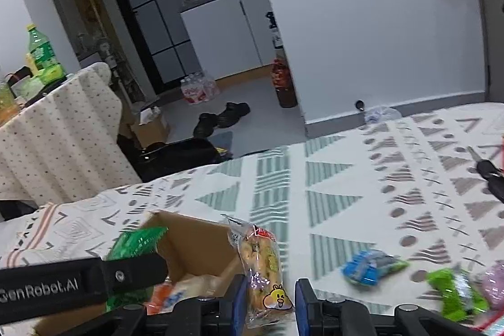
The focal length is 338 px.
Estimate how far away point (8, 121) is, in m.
0.690
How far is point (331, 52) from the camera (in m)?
1.333
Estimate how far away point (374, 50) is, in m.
1.304
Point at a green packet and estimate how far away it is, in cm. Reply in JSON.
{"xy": [456, 294], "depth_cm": 24.8}
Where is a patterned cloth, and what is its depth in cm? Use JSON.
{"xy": [353, 185], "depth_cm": 44.4}
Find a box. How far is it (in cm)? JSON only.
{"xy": [195, 240], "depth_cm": 35.2}
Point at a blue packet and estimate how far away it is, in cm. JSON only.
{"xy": [371, 267], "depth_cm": 29.9}
